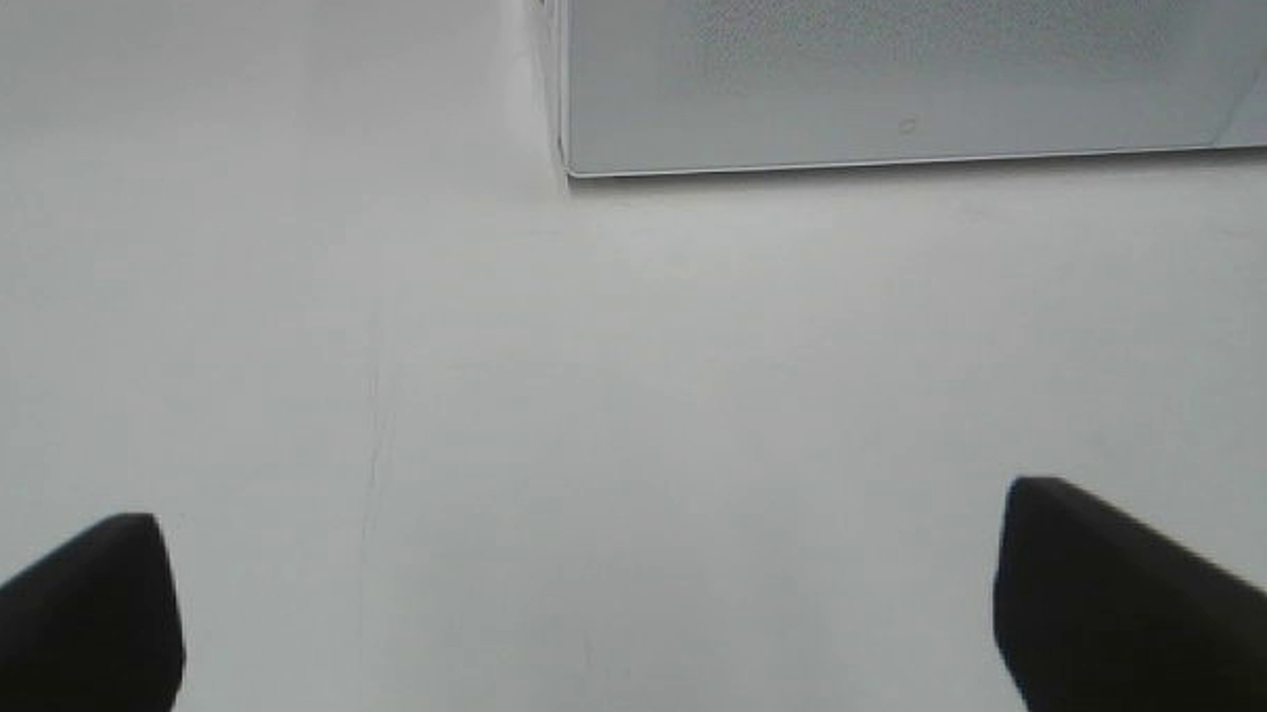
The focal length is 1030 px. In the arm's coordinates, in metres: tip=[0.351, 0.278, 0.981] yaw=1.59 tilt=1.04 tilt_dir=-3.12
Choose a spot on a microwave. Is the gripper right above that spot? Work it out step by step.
Microwave: pixel (757, 15)
Spot straight below the gripper: below the image
Error right in the image ≈ 0.081 m
Error up in the image ≈ 0.358 m
Image right, in the arm's axes = (cos(yaw), sin(yaw)) = (cos(1.59), sin(1.59)) = (-0.019, 1.000)
Image up, in the arm's axes = (-sin(yaw), cos(yaw)) = (-1.000, -0.019)
Move = error right · image right + error up · image up = 0.081 · (-0.019, 1.000) + 0.358 · (-1.000, -0.019) = (-0.360, 0.074) m
Target = tip + move = (0.351, 0.278) + (-0.360, 0.074) = (-0.009, 0.352) m
Length of the move = √((-0.360)² + 0.074²) = 0.368 m
Lined up (within 0.02 m)? 0.368 ≥ 0.02, so no
